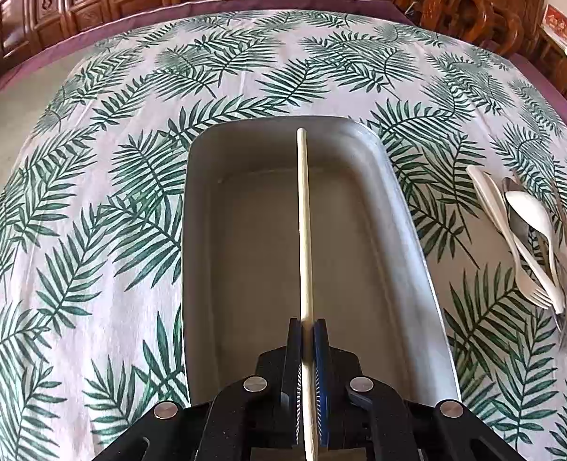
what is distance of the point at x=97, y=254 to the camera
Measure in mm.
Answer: The point at x=97, y=254 sits about 189 mm away.
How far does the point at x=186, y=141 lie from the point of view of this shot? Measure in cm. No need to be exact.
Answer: The point at x=186, y=141 sits about 25 cm away.
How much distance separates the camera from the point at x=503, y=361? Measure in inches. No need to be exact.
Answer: 6 in or so.
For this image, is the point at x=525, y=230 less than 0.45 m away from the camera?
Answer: yes
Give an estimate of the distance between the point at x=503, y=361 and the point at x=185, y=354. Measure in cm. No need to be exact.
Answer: Roughly 22 cm in a straight line.
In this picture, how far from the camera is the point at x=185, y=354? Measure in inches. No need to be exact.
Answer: About 4 in.
